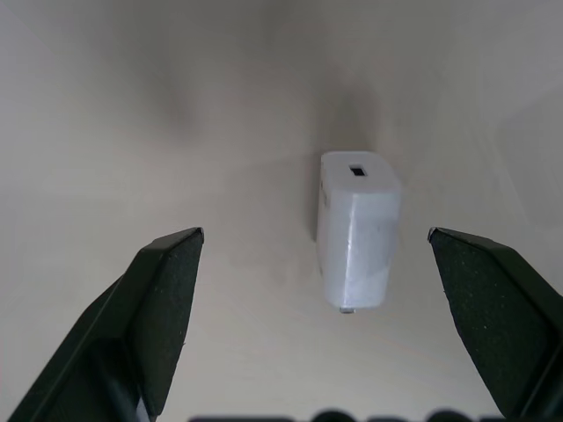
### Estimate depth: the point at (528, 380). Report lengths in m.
Somewhere near 0.065 m.

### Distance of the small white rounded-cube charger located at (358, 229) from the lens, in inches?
Roughly 4.4 in.

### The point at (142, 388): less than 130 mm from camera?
Yes.

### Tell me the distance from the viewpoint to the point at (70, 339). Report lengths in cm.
That's 6.0 cm.

